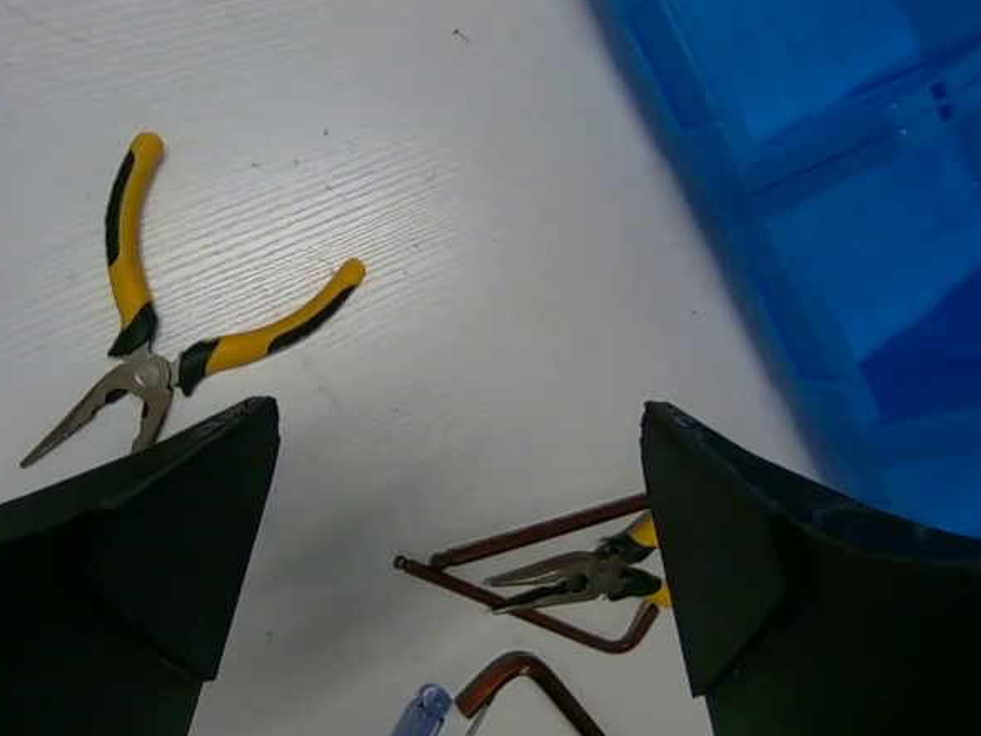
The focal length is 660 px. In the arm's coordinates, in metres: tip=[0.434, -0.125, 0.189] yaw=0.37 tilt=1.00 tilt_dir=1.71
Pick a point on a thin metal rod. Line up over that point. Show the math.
Thin metal rod: pixel (643, 623)
Going straight down, the gripper lands at: (349, 403)
Offset right in the picture ≈ 0.162 m
Offset up in the picture ≈ -0.121 m
Picture right, in the arm's axes = (cos(yaw), sin(yaw)) = (cos(0.37), sin(0.37)) = (0.932, 0.362)
Picture up, in the arm's axes = (-sin(yaw), cos(yaw)) = (-0.362, 0.932)
Move = offset right × picture right + offset up × picture up = 0.162 × (0.932, 0.362) + (-0.121) × (-0.362, 0.932) = (0.195, -0.054) m
Goal = tip + move = (0.434, -0.125) + (0.195, -0.054) = (0.629, -0.179) m
Length of the move = √(0.195² + (-0.054)²) = 0.202 m
Already lined up (within 0.02 m)? 0.202 ≥ 0.02, so no
